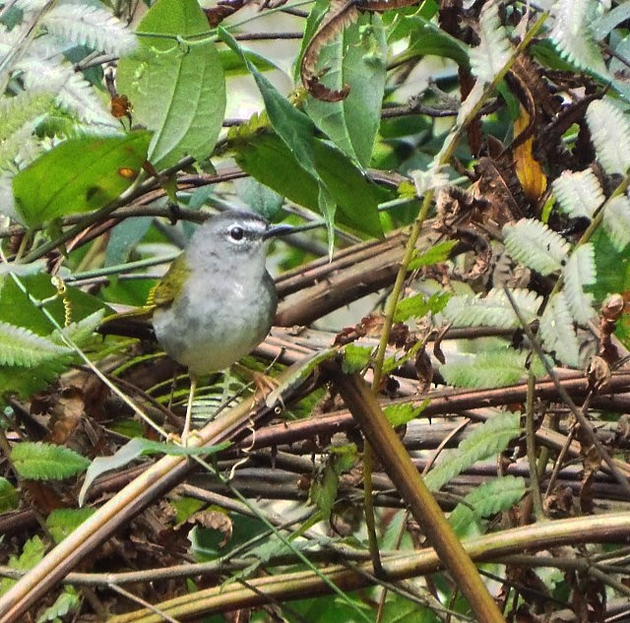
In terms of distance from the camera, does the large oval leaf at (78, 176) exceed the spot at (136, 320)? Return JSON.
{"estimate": false}

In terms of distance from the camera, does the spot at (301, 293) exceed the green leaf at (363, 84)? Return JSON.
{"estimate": true}

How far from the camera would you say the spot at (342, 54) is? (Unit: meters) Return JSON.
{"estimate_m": 0.513}

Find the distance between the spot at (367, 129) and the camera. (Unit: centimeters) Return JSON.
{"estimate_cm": 51.0}

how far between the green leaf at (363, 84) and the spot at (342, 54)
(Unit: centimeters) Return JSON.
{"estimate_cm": 1.2}

